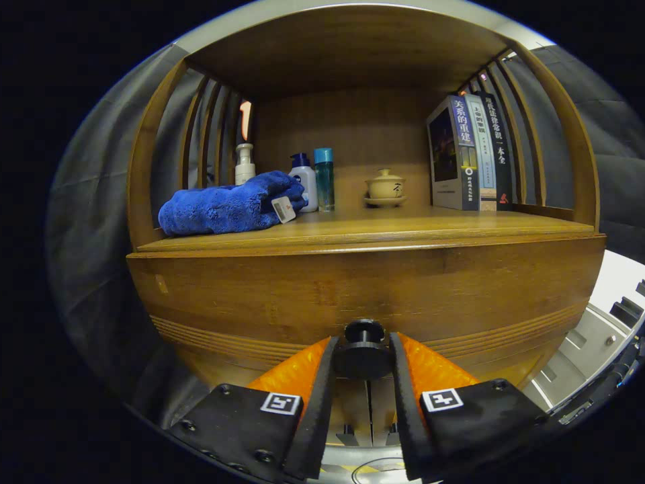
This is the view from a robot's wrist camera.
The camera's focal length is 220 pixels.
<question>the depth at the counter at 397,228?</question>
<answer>16.3cm</answer>
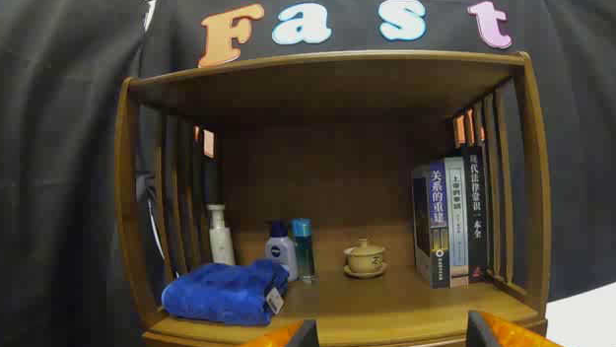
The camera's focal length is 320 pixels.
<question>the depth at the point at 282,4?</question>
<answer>126.9cm</answer>
